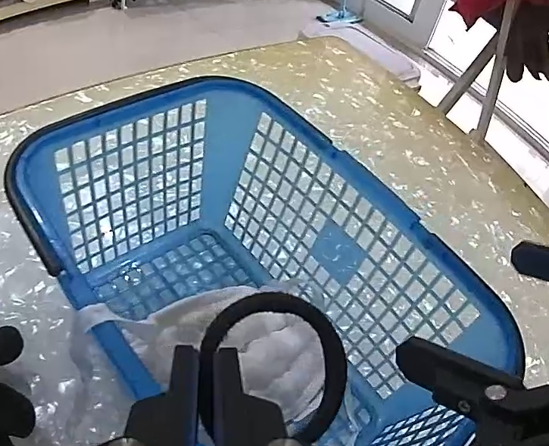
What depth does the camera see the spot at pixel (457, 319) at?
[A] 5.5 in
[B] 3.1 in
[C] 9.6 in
[C]
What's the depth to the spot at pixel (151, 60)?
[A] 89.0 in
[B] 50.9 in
[B]
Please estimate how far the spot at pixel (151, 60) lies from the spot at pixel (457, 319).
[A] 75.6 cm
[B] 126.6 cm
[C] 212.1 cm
[B]
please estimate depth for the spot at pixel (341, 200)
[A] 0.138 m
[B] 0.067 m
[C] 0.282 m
[C]
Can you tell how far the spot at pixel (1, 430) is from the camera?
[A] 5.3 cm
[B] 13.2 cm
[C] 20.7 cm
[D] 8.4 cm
[C]
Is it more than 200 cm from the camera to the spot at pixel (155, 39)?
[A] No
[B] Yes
[A]
